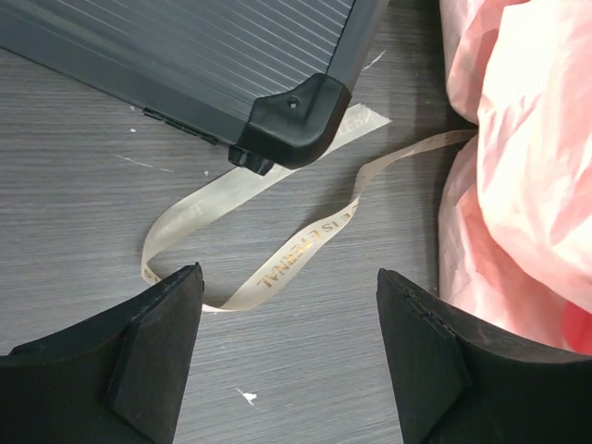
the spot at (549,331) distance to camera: 35 centimeters
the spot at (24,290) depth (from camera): 26 centimeters
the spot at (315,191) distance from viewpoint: 32 centimeters
